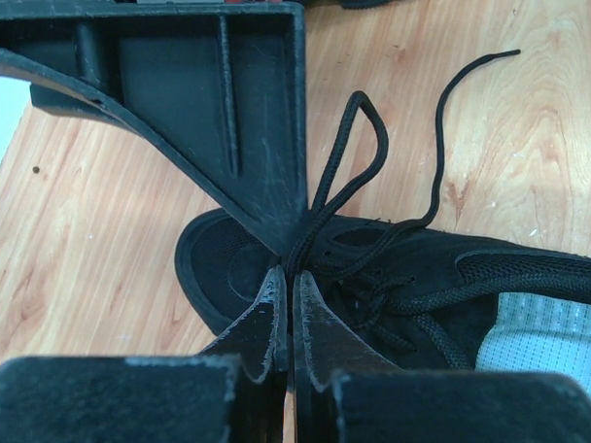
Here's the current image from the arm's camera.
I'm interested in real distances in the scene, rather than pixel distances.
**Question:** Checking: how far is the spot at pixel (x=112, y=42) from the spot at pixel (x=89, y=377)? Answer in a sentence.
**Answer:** The distance from the spot at pixel (x=112, y=42) to the spot at pixel (x=89, y=377) is 121 millimeters.

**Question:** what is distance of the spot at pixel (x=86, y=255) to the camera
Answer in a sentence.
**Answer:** From the lens, the spot at pixel (x=86, y=255) is about 372 millimeters away.

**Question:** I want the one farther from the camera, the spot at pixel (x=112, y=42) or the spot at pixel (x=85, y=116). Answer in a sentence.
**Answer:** In this photo, of the spot at pixel (x=112, y=42) and the spot at pixel (x=85, y=116), the more distant one is the spot at pixel (x=85, y=116).

